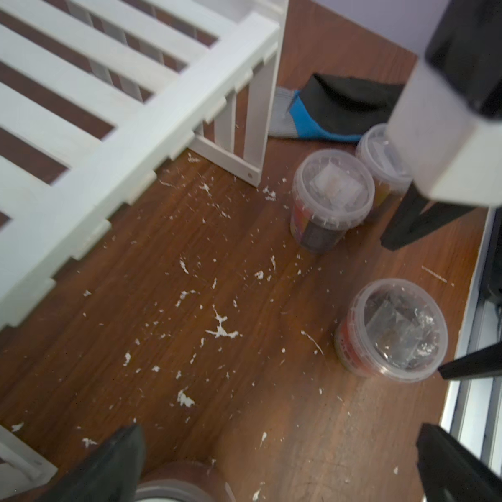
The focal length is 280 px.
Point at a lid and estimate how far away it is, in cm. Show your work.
Pixel: (334, 182)
Endpoints: (301, 164), (367, 214)
Size in the image = sqrt((367 - 301)^2 + (214 - 164)^2) = 83 px
Real size: about 7.0 cm
Distance from the camera = focal length * real size / size in the image = 280 * 7.0 / 83 = 23.6 cm
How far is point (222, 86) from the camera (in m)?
0.15
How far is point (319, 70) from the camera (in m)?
0.41
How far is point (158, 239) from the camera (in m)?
0.26
